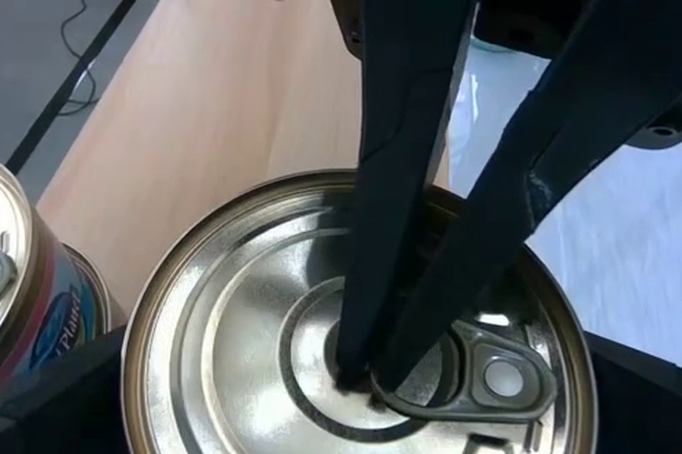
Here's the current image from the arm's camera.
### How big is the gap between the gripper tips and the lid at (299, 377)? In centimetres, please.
Approx. 2.7 cm

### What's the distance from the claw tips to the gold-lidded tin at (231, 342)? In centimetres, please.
Approx. 3.3 cm

